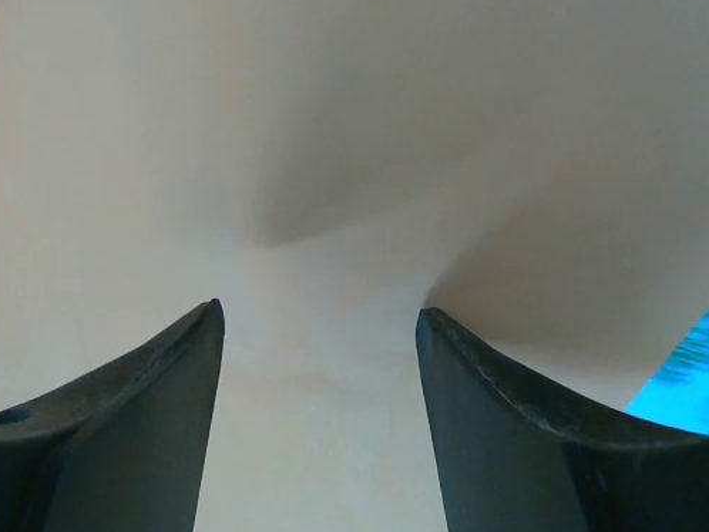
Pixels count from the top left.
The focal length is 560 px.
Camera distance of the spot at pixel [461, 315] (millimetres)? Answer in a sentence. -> I'd say 146 mm.
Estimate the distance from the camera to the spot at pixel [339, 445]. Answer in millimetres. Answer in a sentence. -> The camera is 180 mm from the spot at pixel [339, 445].
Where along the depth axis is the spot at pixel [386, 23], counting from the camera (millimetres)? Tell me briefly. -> Depth: 123 mm.
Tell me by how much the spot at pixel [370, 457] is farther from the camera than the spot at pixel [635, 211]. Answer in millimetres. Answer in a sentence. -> It's 55 mm farther away.
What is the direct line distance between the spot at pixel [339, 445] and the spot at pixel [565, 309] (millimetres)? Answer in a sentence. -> I get 86 mm.
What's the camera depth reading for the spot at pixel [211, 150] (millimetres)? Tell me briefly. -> 152 mm from the camera.
